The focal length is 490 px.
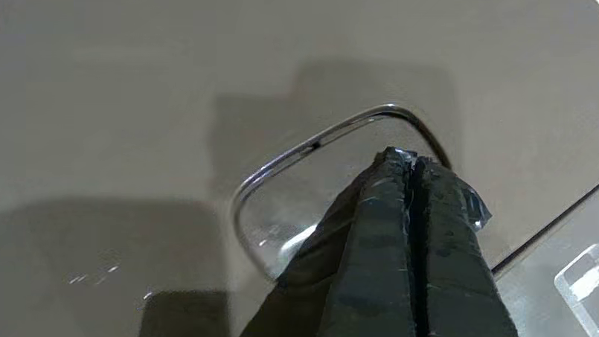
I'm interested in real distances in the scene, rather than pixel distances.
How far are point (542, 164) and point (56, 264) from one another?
0.485ft

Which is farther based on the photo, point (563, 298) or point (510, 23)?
point (510, 23)

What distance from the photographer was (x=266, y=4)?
0.164m

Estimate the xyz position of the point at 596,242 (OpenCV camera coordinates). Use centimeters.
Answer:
(9.7, 2.4, 14.6)

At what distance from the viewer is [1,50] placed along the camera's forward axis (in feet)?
0.531

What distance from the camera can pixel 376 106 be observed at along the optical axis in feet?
0.505

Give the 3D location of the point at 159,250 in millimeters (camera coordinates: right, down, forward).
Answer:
(-38, 23, 139)

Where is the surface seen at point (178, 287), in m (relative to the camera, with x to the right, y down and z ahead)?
(-0.033, 0.033, 0.136)

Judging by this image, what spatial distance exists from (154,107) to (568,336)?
14.4 cm

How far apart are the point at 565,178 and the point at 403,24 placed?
7.4 cm

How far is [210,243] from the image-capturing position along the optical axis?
5.49 inches

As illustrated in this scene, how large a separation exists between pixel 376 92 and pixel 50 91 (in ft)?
0.319

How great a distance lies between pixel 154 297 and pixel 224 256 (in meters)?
0.021

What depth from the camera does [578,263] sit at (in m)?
0.143

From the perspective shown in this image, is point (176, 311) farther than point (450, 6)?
No

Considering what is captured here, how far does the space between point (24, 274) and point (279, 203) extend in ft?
0.230

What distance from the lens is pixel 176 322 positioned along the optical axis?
0.132 meters

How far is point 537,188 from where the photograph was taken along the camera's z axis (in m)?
0.149

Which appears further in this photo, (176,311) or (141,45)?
(141,45)

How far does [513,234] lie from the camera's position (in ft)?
0.473

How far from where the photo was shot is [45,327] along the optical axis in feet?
0.435
